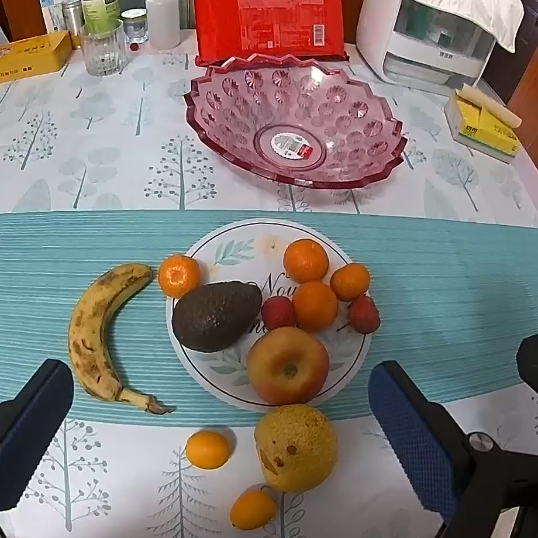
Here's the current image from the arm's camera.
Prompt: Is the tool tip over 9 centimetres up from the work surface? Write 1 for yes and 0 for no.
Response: 1

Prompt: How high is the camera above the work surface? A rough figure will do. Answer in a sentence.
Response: It's 32 centimetres up.

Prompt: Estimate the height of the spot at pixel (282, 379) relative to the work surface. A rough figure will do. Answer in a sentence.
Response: It's 5 centimetres up.

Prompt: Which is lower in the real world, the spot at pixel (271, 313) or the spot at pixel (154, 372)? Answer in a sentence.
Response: The spot at pixel (154, 372) is lower.

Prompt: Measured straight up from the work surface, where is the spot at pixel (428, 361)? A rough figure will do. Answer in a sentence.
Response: Its height is 0 centimetres.

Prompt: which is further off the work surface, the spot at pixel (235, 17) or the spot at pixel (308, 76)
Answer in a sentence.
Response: The spot at pixel (235, 17) is higher.

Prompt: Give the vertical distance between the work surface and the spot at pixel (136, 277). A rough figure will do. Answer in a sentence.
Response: Its height is 2 centimetres.

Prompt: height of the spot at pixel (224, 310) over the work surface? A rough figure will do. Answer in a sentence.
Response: It's 5 centimetres up.

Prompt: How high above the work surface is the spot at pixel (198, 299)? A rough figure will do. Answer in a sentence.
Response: Its height is 5 centimetres.

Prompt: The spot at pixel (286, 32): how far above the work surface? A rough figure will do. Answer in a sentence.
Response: Its height is 7 centimetres.

